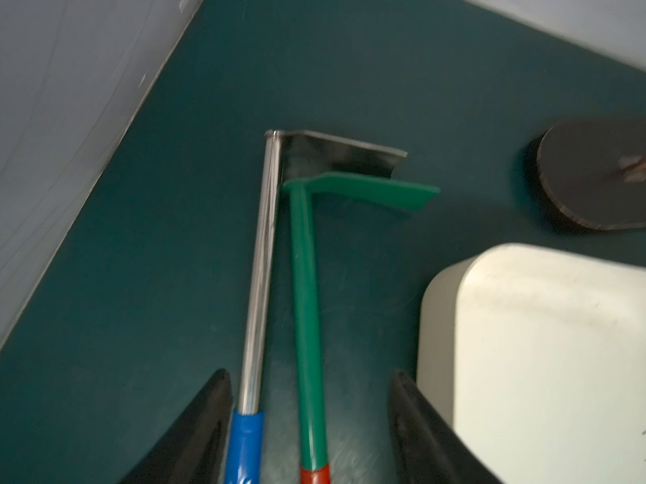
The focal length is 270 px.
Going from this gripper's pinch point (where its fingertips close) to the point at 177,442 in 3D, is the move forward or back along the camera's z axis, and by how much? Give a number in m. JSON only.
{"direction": "back", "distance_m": 0.033}

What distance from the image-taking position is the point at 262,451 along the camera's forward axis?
0.770ft

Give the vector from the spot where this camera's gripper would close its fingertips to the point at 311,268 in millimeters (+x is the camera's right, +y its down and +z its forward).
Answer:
(-6, -25, 156)

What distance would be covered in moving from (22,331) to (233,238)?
20.1 cm

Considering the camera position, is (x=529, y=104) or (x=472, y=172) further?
(x=529, y=104)

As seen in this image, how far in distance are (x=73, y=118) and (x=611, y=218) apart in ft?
1.798

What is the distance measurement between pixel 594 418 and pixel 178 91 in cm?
52.2

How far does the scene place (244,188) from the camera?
0.282m

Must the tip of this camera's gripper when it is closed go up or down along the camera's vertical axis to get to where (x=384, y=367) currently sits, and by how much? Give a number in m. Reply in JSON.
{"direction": "down", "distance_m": 0.061}

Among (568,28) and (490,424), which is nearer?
(490,424)

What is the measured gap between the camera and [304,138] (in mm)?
267

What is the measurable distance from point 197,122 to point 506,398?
0.405 m

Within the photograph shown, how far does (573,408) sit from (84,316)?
18.06 inches

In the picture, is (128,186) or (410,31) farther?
(410,31)

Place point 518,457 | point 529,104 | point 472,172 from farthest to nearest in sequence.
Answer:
point 529,104 > point 472,172 > point 518,457

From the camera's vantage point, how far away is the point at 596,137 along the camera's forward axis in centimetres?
32.0

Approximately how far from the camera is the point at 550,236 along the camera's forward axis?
0.307 metres

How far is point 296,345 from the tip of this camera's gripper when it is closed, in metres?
0.152

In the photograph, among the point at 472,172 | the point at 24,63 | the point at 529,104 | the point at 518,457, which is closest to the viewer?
the point at 24,63

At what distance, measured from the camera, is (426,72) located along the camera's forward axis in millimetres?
339

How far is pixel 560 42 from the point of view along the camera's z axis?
371 millimetres

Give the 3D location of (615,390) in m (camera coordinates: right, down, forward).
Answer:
(0.276, 0.132, 0.276)

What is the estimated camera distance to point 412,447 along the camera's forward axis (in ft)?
0.225

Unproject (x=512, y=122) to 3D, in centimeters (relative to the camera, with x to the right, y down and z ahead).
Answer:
(22.7, -13.5, 33.5)

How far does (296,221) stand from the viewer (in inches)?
10.27

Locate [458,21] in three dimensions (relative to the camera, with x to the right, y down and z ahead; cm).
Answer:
(17.9, -27.4, 36.2)

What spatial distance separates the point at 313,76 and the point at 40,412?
1.341 ft
